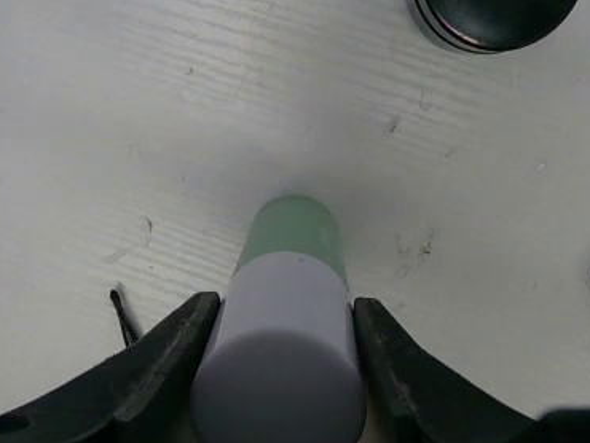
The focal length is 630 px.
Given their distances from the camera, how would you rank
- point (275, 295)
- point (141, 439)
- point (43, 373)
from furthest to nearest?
point (43, 373), point (275, 295), point (141, 439)

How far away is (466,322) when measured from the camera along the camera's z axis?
0.219 meters

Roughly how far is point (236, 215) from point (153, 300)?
43mm

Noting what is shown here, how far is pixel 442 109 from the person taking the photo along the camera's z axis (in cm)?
20.2

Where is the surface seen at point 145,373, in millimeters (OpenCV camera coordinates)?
(-23, 23, 94)

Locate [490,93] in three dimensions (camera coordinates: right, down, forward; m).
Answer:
(0.063, -0.041, 0.200)

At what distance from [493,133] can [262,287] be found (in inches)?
4.54

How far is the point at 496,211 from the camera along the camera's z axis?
0.687 ft

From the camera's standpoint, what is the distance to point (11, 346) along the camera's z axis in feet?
0.749

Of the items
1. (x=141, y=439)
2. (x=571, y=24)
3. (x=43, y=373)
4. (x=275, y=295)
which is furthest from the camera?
(x=43, y=373)

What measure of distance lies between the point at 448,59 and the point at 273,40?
56 millimetres

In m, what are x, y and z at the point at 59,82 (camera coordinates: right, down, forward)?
(-0.076, -0.045, 0.205)

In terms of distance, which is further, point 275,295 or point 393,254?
point 393,254

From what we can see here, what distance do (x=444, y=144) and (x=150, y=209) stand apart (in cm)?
10.1

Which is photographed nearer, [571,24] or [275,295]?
[275,295]

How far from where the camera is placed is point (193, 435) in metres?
0.111

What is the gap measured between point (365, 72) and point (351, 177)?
3.4 centimetres

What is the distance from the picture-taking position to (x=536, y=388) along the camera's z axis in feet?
0.735

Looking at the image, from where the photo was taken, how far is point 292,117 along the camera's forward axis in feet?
0.672

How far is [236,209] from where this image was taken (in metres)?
0.213

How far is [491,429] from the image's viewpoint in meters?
0.070

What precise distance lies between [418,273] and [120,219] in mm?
104

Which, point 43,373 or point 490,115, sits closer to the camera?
point 490,115
